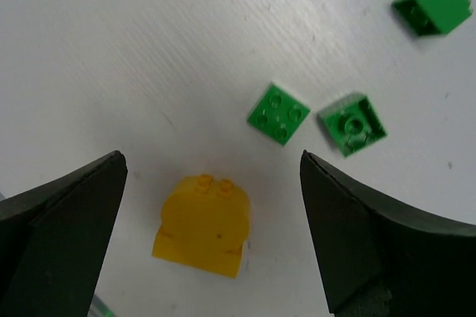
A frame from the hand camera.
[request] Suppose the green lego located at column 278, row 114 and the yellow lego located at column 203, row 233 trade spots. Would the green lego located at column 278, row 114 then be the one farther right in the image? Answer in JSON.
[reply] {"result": "no"}
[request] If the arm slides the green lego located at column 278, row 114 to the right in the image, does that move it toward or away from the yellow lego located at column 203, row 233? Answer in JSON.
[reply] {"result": "away from"}
